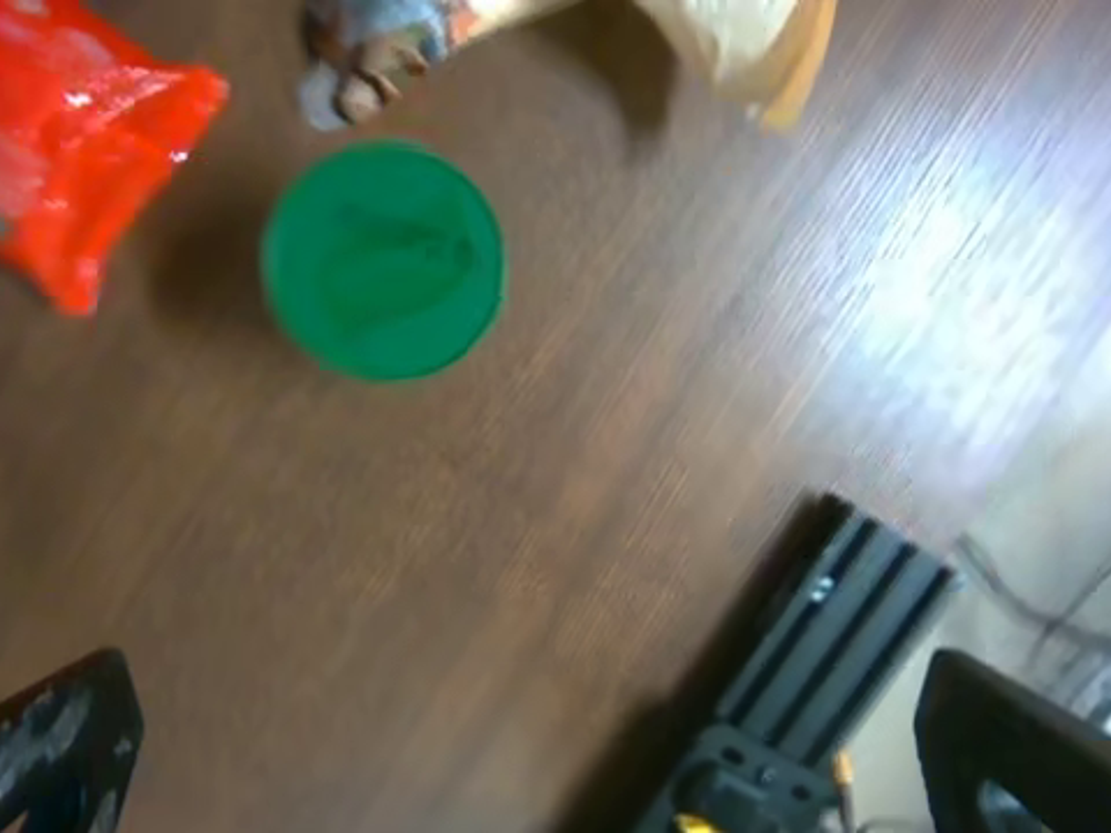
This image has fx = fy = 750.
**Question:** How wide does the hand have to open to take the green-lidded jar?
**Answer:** 0.064 m

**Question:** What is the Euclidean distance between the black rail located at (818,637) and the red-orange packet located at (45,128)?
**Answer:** 0.337 m

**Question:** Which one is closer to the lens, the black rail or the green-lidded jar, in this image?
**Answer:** the green-lidded jar

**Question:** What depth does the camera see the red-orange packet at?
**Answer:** 0.243 m

